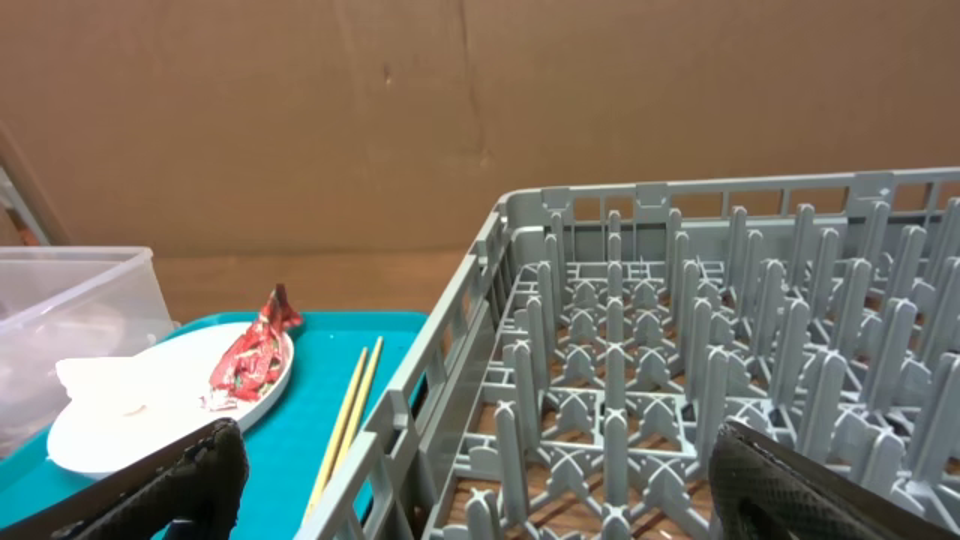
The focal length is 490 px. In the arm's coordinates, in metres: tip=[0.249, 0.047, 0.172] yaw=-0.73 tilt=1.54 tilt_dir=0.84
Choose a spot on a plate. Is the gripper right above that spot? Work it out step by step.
Plate: at (98, 441)
Where the gripper would land: below the picture
Error right in the picture ~ -0.326 m
Error up in the picture ~ 0.209 m
Picture right, in the arm's axes = (cos(yaw), sin(yaw)) = (cos(-0.73), sin(-0.73)) = (0.745, -0.667)
Picture up, in the arm's axes = (-sin(yaw), cos(yaw)) = (0.667, 0.745)
Move = error right * picture right + error up * picture up = -0.326 * (0.745, -0.667) + 0.209 * (0.667, 0.745) = (-0.103, 0.373) m
Goal = tip + move = (0.249, 0.047) + (-0.103, 0.373) = (0.146, 0.420) m
Distance to move = sqrt((-0.103)**2 + 0.373**2) = 0.387 m
Lined up (within 0.02 m)? 0.387 >= 0.02, so no
